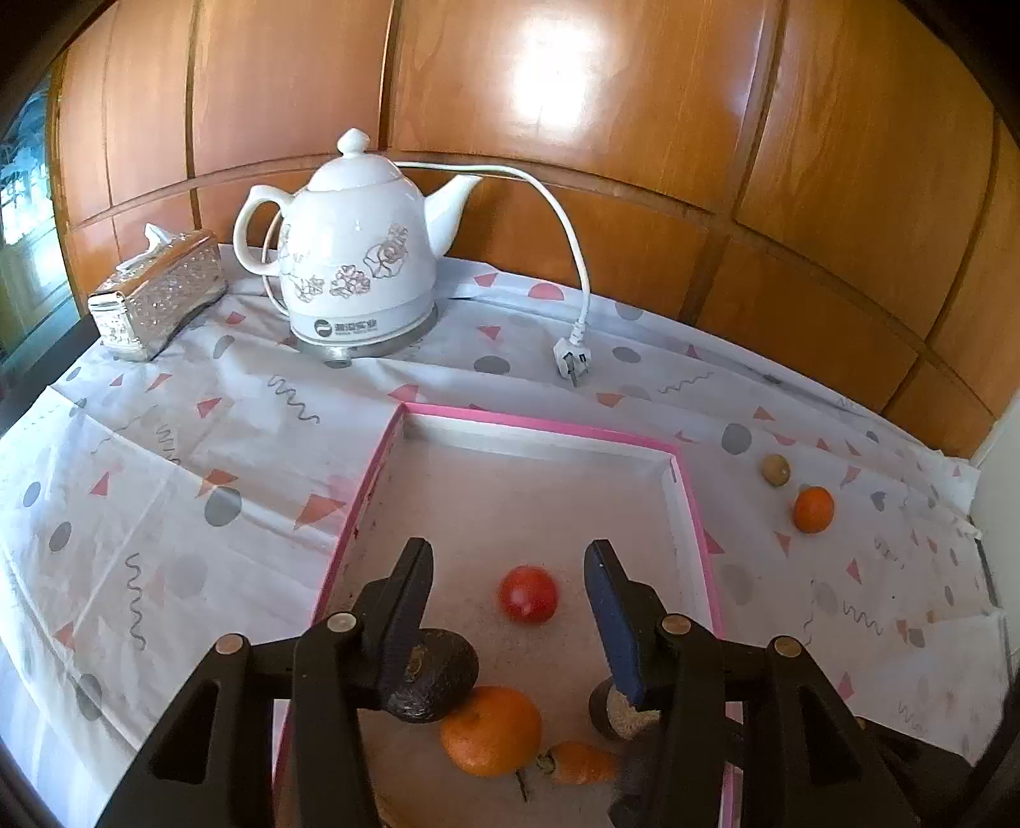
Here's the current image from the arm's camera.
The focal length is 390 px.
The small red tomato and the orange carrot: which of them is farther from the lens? The small red tomato
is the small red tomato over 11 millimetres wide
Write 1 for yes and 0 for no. 1
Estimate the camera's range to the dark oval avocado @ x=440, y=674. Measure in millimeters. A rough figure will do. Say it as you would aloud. One hundred twenty-nine millimetres
